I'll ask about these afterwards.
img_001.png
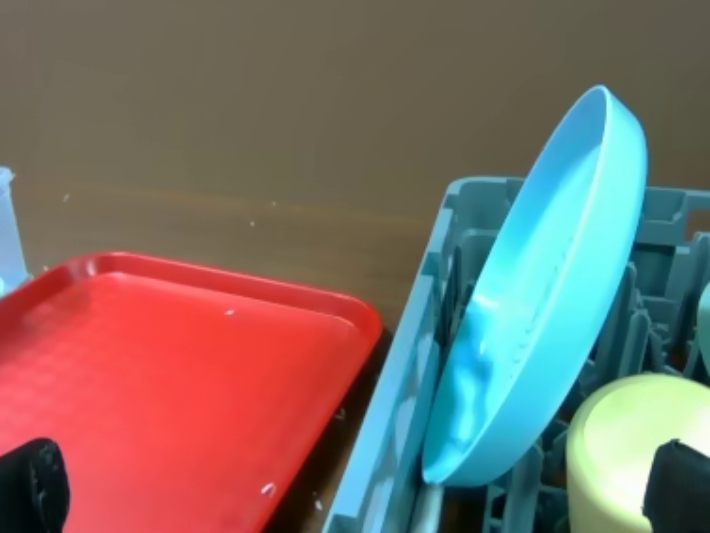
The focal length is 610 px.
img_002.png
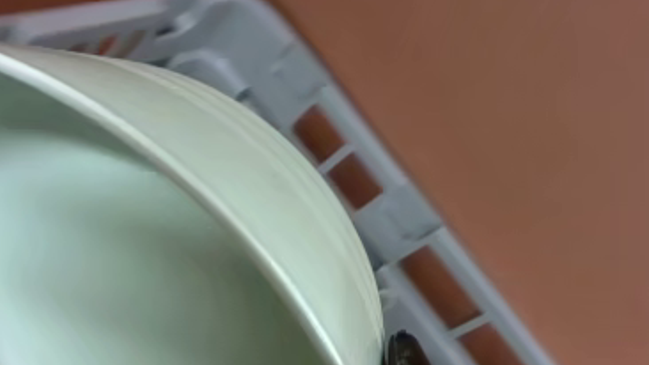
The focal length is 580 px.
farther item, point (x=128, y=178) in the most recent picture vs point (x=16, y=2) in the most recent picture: point (x=16, y=2) in the most recent picture
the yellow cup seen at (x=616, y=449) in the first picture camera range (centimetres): 20.2
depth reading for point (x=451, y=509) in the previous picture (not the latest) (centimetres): 31.4
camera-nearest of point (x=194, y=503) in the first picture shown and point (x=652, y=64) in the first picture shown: point (x=194, y=503) in the first picture shown
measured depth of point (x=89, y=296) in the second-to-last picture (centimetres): 50.8
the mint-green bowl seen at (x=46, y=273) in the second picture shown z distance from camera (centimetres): 15.2
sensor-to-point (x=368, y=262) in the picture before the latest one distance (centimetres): 56.0
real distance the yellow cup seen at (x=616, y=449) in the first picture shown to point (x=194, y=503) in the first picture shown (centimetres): 21.7
